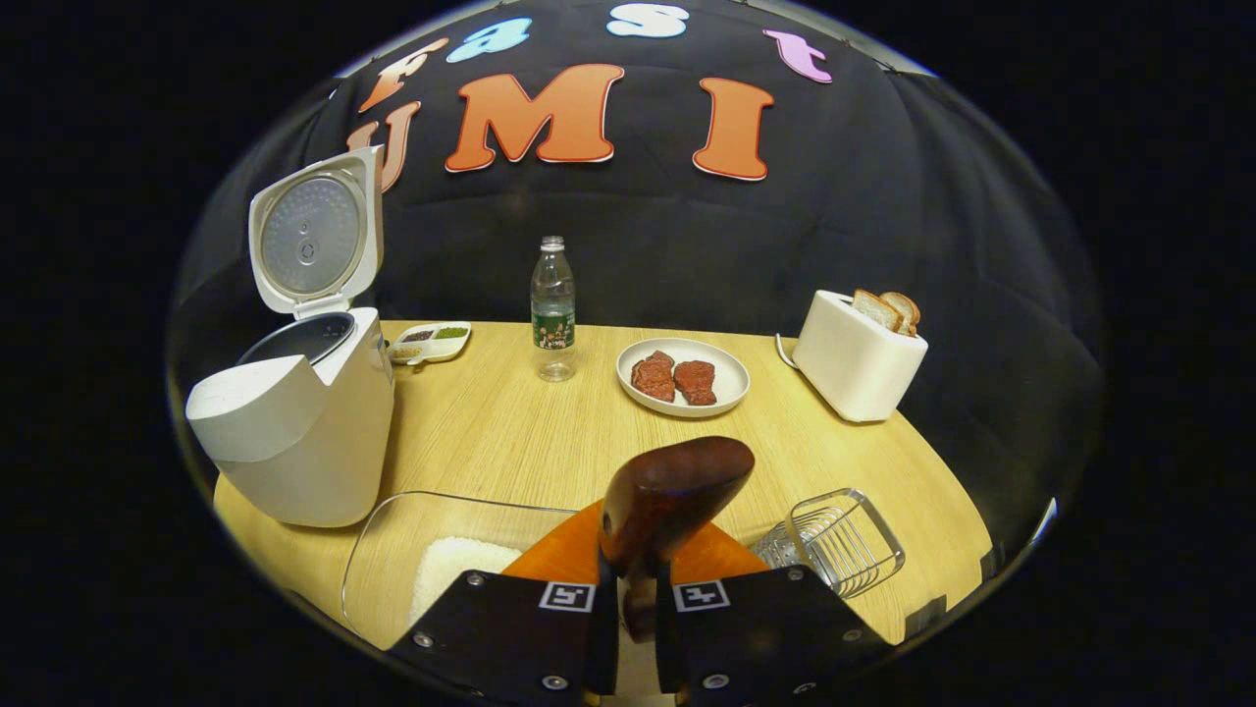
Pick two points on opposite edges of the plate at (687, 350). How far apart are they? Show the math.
True size ≈ 18.9 cm
Edge pixels: (618, 377), (749, 377)
Apparent size = 749 - 618 = 131 px
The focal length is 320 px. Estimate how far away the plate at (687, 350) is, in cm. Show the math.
Distance from the camera = focal length * true size / apparent size = 320 * 18.9 / 131 = 46.2 cm
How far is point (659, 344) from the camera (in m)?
0.512
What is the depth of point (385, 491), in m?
0.222
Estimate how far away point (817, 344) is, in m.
0.441
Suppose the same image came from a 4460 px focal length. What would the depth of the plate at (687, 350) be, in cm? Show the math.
Distance from the camera = focal length * true size / apparent size = 4460 * 18.9 / 131 = 643.5 cm
